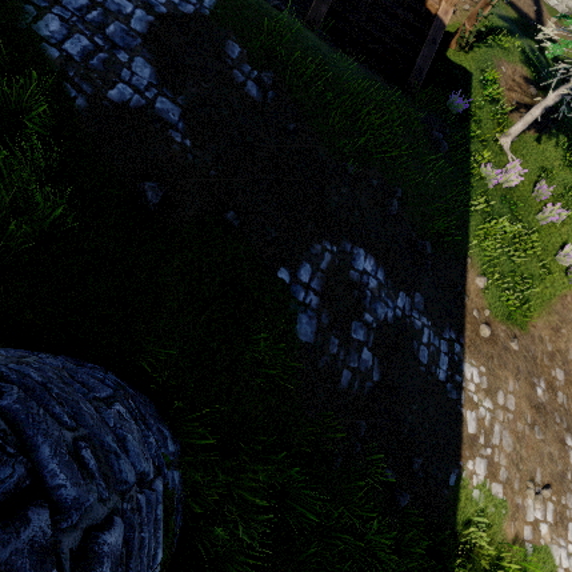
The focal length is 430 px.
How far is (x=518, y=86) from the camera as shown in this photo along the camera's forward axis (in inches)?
556

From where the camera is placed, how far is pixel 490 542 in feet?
27.7

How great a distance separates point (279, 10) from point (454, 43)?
6.87 m

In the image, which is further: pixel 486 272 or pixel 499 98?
pixel 499 98

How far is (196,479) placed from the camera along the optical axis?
4706 mm

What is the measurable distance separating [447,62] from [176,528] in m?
13.3

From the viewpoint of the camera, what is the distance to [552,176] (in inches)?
513

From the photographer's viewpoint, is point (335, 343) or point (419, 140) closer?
point (335, 343)

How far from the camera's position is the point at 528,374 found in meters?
10.0

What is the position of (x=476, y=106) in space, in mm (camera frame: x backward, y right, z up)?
(-11977, 5796, 5466)

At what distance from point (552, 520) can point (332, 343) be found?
6669 millimetres

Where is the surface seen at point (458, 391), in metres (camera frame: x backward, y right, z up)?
(-8.75, 3.55, -2.09)

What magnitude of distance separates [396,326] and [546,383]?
17.1 ft

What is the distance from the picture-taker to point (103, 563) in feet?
6.53

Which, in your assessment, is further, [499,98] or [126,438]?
[499,98]

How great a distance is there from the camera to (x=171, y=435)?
465cm

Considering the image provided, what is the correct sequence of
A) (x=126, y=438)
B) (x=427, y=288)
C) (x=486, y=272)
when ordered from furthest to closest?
1. (x=486, y=272)
2. (x=427, y=288)
3. (x=126, y=438)

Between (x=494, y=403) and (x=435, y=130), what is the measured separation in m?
6.43

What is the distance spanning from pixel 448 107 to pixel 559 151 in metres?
5.48

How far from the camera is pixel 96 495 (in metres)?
2.15

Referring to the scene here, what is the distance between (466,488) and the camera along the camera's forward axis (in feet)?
27.4

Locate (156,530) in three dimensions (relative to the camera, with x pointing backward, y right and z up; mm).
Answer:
(-3304, -890, -1693)

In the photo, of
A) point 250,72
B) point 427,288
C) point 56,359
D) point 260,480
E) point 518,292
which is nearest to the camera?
point 56,359
